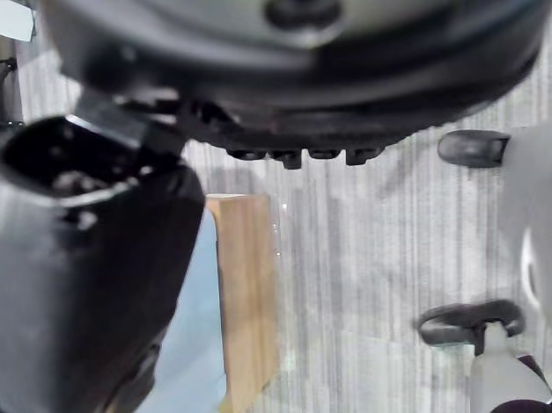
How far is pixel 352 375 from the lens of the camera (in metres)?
0.703

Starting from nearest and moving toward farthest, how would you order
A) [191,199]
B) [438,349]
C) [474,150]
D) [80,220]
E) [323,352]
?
[80,220] → [191,199] → [474,150] → [438,349] → [323,352]

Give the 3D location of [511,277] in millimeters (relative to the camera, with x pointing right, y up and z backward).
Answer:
(481, -145, -534)

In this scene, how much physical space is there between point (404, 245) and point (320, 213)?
0.211 m

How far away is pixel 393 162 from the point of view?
0.604m

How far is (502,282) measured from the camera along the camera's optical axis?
0.548m

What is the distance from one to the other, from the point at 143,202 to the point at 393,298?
2.275 ft

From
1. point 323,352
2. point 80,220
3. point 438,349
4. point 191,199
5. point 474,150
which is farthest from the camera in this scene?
point 323,352

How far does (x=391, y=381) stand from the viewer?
2.168 feet

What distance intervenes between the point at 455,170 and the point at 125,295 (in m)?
0.646

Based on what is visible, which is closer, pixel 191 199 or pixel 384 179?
pixel 191 199

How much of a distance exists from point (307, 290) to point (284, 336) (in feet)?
0.555

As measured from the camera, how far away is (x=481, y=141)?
1.580 ft

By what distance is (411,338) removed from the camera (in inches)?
24.71

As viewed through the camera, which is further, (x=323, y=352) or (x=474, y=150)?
(x=323, y=352)

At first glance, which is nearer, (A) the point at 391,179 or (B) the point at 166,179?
(B) the point at 166,179

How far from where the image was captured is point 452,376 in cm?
59.7

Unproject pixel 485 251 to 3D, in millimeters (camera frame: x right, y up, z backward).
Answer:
(440, -96, -554)

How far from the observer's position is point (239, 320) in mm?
638

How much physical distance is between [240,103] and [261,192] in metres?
0.706

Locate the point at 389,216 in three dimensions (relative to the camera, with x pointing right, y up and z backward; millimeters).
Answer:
(267, -25, -625)

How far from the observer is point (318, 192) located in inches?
27.16

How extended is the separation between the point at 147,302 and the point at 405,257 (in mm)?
656
